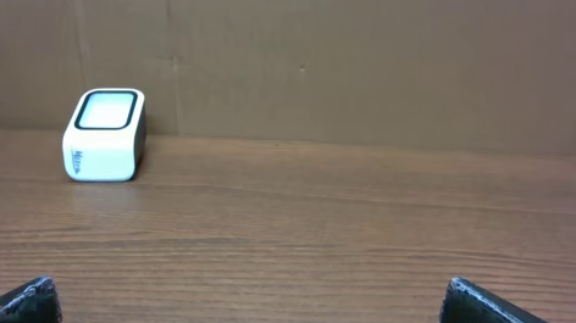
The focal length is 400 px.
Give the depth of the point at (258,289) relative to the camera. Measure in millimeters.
Approx. 346 millimeters.
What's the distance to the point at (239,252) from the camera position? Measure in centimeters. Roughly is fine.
Approx. 39 centimeters.
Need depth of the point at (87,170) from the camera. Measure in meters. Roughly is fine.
Approx. 0.48 meters.
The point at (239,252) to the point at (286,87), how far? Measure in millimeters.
Approx. 298 millimeters.
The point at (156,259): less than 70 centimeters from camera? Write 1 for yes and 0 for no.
1
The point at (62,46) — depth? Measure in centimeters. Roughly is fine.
Approx. 57 centimeters.
